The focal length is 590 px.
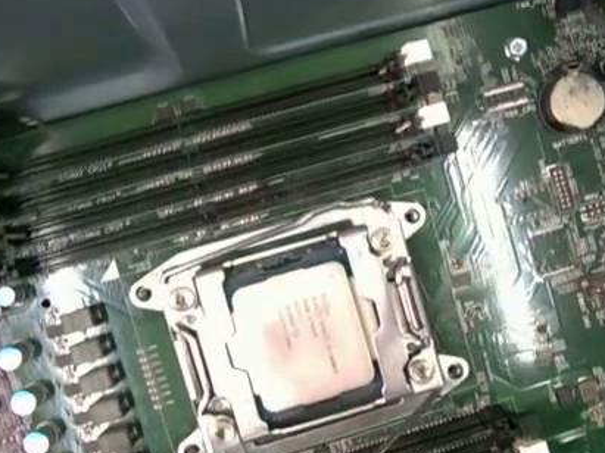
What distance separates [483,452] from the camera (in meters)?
0.194

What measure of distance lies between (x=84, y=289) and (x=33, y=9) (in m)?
0.094

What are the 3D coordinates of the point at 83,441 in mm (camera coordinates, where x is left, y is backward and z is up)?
(73, -194, -72)

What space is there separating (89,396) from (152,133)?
0.090 metres

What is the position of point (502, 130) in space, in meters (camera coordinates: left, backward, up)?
(-0.070, -0.203, 0.034)

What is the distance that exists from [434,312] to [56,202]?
0.432 feet

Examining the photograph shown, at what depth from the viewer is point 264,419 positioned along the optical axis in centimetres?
19.2

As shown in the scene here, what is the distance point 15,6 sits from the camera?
130 mm

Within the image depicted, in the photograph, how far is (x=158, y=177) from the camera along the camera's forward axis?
0.197 metres

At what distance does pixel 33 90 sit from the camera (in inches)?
7.09

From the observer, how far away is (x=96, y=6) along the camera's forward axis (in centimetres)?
13.8

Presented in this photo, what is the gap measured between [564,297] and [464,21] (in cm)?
10.3

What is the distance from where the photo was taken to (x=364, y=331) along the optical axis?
0.192 m

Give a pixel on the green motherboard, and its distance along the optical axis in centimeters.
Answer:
[568,262], 20.2 centimeters

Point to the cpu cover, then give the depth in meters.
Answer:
(380, 281), 0.193 meters

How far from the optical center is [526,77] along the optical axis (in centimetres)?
20.4
